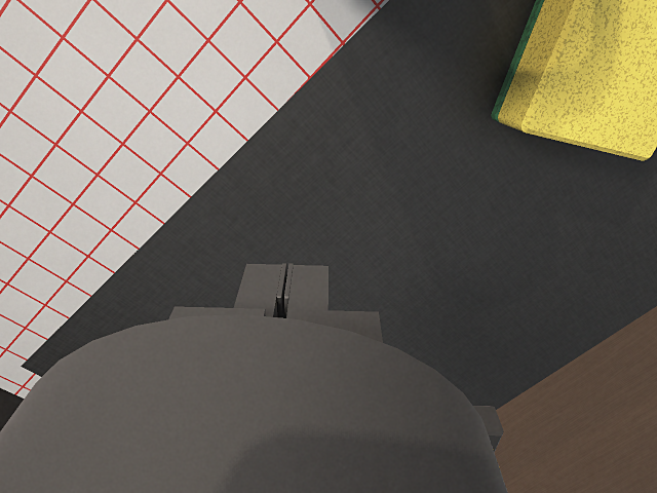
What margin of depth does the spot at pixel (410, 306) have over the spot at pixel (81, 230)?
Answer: roughly 4.8 cm
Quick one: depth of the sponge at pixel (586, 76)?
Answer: roughly 17.4 cm
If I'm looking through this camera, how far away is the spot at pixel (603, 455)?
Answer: roughly 160.4 cm
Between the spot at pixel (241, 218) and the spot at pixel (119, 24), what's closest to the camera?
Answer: the spot at pixel (119, 24)
